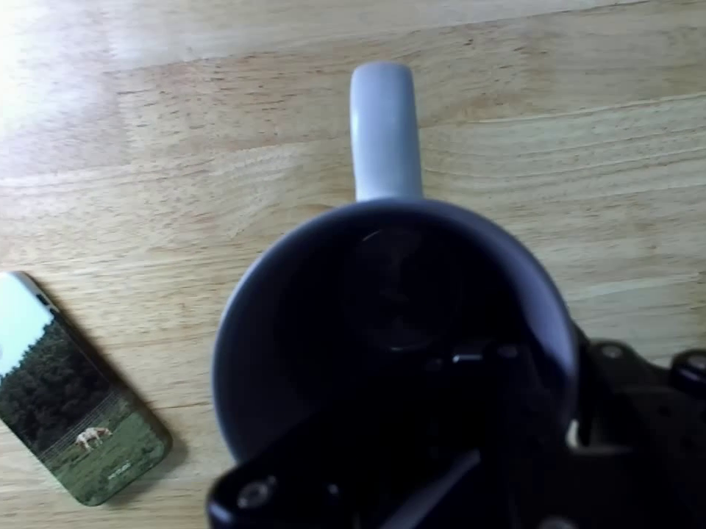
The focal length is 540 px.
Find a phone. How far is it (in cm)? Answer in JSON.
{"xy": [29, 366], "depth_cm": 33.0}
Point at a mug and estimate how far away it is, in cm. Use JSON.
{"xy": [398, 274], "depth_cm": 23.8}
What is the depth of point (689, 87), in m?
0.299
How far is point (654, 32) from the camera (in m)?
0.293
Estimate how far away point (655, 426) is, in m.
0.093
